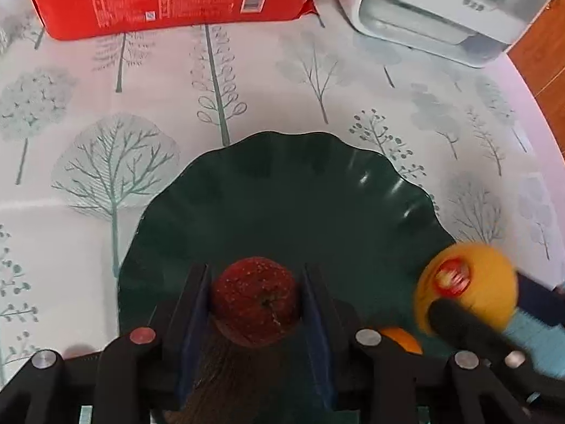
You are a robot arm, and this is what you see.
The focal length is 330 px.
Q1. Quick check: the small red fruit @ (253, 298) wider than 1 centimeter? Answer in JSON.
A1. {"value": true}

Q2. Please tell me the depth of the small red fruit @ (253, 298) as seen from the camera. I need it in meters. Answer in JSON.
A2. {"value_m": 0.105}

